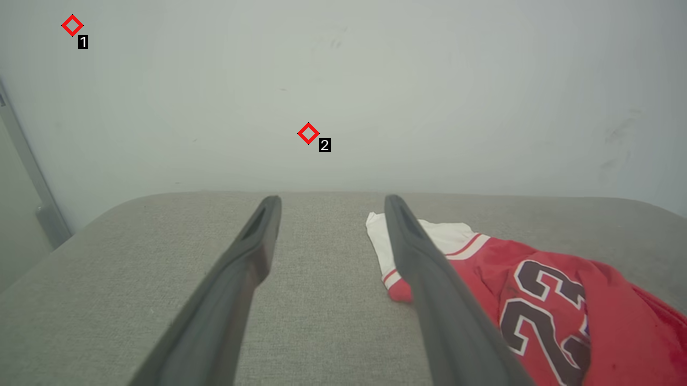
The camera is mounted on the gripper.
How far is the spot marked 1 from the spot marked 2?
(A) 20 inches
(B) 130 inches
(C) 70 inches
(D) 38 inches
(A) 20 inches

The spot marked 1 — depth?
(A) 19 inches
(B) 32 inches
(A) 19 inches

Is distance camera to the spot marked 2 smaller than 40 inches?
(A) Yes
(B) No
(A) Yes

